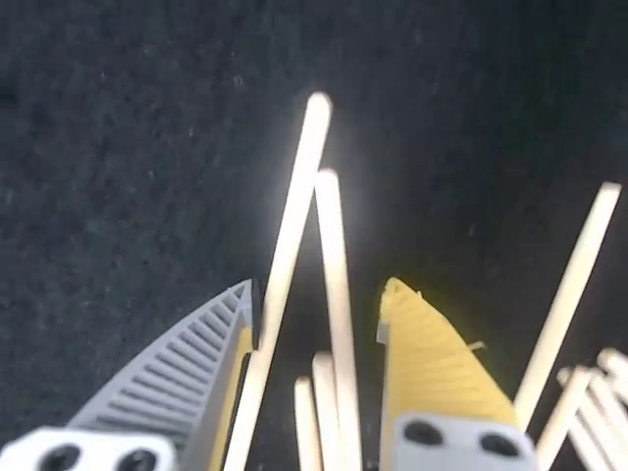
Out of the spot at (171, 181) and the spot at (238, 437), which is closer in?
The spot at (171, 181), by the look of it.

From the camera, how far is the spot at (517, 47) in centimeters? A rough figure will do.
The spot at (517, 47) sits about 11 cm away.

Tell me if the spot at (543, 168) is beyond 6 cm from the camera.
yes

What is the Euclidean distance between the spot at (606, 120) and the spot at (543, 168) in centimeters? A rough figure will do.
approx 2 cm

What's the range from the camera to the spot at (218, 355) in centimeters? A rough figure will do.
10 cm from the camera.

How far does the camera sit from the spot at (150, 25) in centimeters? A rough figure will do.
10 cm from the camera.

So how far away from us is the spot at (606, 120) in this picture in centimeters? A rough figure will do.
11 cm, roughly.

